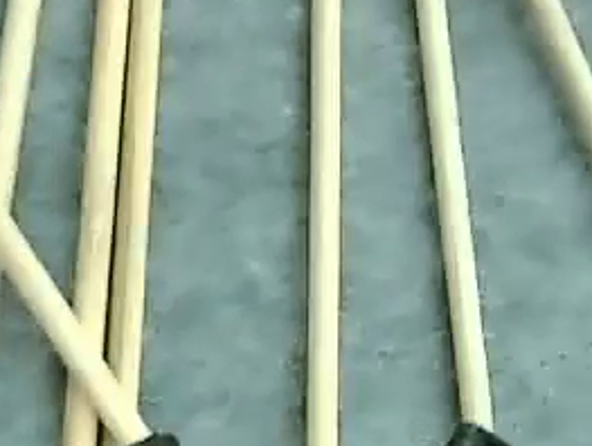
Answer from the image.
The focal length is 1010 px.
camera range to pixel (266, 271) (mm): 189
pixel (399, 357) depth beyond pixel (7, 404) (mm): 26
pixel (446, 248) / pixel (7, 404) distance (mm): 89
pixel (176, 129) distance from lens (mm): 186
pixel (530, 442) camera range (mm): 206
